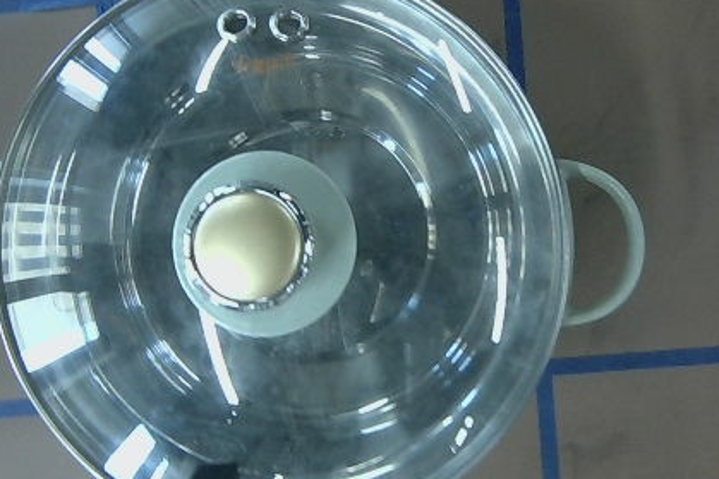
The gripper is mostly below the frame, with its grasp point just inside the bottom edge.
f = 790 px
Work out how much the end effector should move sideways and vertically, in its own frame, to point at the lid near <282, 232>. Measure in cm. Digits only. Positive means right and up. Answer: -5.9, 3.0
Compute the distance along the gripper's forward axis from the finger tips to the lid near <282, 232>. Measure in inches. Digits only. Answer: 4.6
